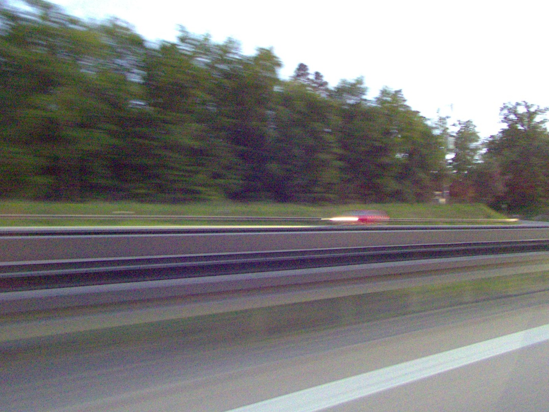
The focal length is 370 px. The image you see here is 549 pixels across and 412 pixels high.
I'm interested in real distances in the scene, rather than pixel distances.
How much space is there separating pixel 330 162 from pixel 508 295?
37.2m

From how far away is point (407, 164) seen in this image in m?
53.2

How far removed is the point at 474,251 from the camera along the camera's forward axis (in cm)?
879

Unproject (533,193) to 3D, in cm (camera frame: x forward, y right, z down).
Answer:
(7122, 5003, -236)

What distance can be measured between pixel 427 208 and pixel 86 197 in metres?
41.4

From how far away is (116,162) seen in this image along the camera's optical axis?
44.6m

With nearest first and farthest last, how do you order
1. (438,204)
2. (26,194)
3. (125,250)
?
(125,250) → (26,194) → (438,204)

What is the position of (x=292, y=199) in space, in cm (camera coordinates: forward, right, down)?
(4579, 221, -78)

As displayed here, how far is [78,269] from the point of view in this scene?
453cm

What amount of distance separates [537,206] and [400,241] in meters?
82.6

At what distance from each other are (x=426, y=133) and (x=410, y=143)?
2597mm

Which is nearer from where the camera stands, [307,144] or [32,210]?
[32,210]

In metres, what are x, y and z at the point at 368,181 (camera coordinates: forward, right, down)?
(53.66, 13.70, -3.50)

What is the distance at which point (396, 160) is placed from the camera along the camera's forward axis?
166 ft

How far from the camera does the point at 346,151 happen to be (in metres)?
48.1

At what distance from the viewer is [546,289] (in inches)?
286

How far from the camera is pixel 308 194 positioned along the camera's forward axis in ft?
154

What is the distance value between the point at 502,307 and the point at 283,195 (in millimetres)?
43380

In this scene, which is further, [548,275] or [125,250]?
[548,275]

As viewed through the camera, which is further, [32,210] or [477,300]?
[32,210]

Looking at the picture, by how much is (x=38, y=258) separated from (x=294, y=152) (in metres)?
42.2

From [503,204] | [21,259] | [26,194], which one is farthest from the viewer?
[503,204]

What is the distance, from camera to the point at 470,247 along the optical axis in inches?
332
